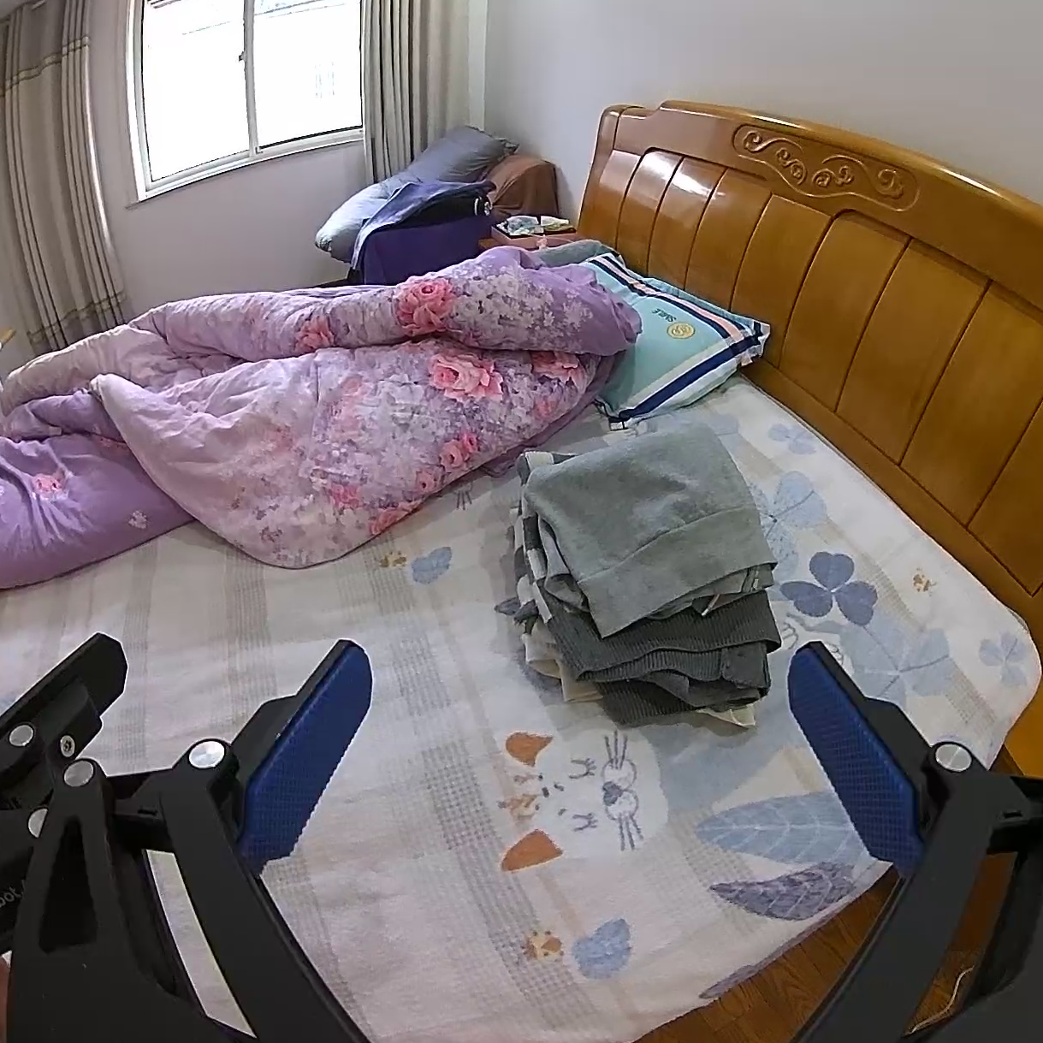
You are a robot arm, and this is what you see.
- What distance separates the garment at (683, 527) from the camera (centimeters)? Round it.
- 61 centimeters.
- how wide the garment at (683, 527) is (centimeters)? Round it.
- 24 centimeters.
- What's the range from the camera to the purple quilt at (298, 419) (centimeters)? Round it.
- 79 centimeters.
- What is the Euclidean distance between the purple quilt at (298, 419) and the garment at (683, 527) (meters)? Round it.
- 0.63 meters.
